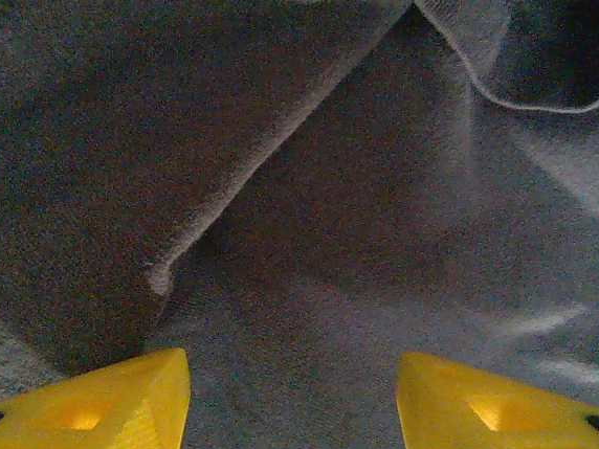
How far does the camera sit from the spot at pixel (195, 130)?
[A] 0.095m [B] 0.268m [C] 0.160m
A
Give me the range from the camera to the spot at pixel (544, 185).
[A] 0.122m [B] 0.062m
A
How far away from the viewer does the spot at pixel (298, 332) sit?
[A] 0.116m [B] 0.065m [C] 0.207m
A
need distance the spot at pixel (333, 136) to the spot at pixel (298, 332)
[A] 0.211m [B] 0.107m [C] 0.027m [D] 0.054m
D
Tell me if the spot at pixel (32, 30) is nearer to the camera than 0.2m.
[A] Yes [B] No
A
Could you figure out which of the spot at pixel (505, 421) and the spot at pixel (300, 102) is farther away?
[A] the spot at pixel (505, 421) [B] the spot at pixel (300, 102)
B
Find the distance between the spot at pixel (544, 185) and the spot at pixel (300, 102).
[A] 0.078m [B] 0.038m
A
